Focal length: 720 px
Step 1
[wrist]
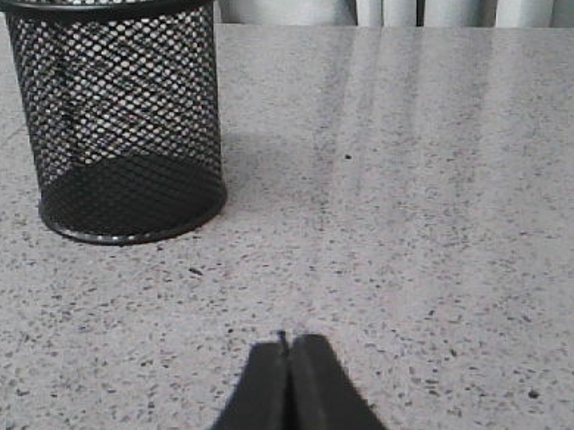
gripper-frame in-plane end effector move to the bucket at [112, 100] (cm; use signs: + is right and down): (-6.4, -1.1)
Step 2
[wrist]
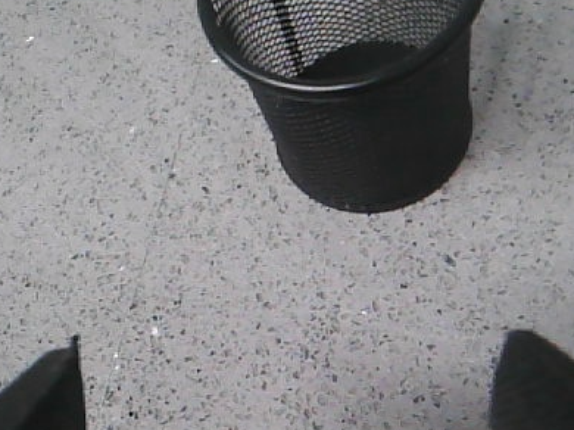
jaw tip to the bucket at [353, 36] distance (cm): 21.8
